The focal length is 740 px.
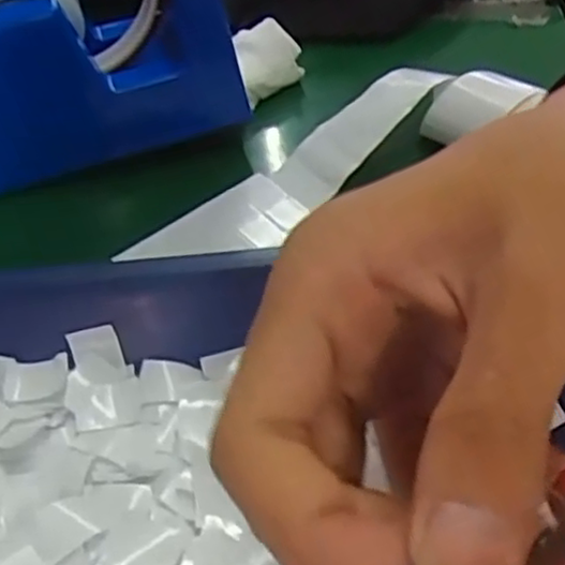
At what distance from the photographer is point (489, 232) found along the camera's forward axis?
0.143 metres

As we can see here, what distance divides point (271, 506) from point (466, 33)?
1.231 ft

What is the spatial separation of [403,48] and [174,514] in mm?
299

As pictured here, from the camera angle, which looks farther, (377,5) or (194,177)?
(377,5)

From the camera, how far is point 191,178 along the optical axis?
13.67 inches

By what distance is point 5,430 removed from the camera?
0.235 metres

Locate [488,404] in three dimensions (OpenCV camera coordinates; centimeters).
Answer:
(3.4, 2.0, 12.4)

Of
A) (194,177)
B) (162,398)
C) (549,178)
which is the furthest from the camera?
(194,177)

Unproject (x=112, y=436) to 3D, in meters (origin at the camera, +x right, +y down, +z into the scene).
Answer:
(-0.052, 0.047, 0.237)

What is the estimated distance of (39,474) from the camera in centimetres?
22.9

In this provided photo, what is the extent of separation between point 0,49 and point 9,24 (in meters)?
0.011

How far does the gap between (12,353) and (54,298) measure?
2.2 centimetres

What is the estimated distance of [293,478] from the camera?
0.133 m

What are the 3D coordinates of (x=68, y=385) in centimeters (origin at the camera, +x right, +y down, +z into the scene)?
(-6.8, 3.2, 24.6)

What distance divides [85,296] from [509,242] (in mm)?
153

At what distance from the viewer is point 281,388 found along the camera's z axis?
14.2 centimetres

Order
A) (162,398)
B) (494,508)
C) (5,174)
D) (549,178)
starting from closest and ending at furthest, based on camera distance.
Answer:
(494,508) → (549,178) → (162,398) → (5,174)

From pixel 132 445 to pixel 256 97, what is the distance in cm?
18.8

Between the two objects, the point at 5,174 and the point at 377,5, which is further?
the point at 377,5

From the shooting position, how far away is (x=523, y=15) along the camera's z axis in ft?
1.385

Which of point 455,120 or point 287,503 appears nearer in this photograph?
point 287,503

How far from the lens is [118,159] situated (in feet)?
1.062

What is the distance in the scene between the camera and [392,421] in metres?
0.184
